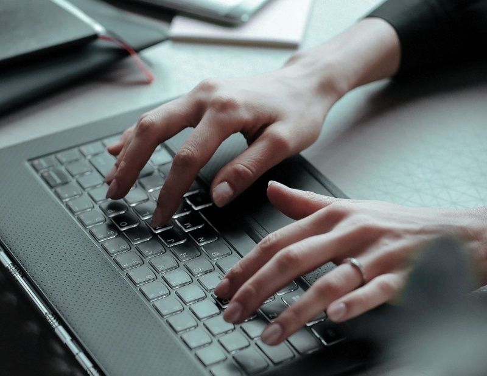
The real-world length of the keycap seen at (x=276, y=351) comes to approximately 0.015 m.
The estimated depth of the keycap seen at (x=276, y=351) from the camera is 0.392 m.
